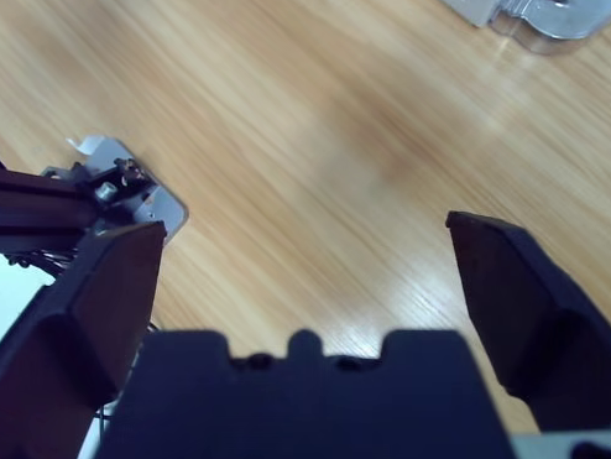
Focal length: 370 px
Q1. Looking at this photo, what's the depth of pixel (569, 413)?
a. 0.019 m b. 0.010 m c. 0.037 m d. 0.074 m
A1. d.

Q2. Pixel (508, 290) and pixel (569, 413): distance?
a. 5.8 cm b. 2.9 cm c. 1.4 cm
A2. b.

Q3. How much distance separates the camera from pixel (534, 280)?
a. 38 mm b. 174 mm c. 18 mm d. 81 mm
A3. d.

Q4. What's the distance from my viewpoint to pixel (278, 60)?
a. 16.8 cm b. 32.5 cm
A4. b.

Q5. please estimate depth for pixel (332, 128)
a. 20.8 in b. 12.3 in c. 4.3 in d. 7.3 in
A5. b.

